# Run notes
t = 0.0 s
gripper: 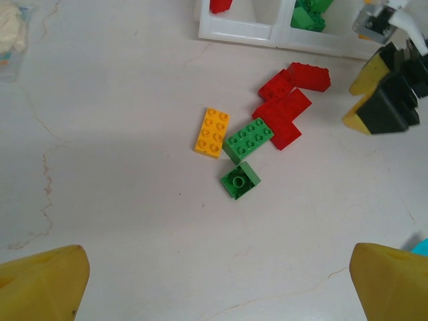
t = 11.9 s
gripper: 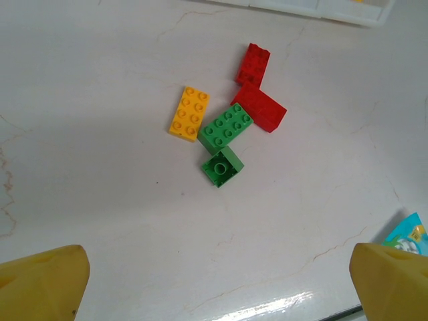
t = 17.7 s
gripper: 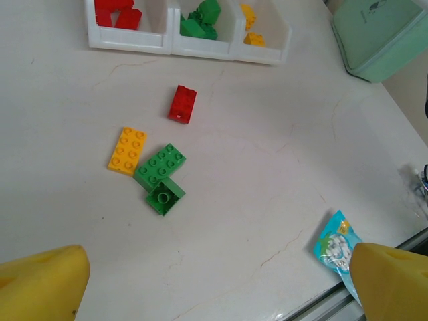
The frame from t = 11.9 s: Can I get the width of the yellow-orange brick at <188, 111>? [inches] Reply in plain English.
Probably around 1.3 inches.
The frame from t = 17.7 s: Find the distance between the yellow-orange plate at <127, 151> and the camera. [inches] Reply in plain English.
Roughly 13.1 inches.
